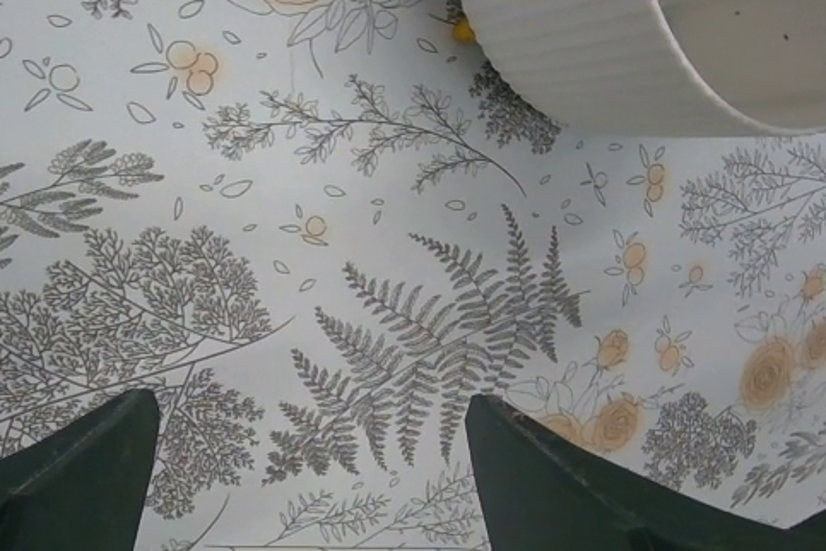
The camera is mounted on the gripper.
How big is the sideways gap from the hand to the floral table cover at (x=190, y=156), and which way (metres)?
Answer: 0.041 m left
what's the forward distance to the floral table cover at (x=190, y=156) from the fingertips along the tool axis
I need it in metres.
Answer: 0.101 m
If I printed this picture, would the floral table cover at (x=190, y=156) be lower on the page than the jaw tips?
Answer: no
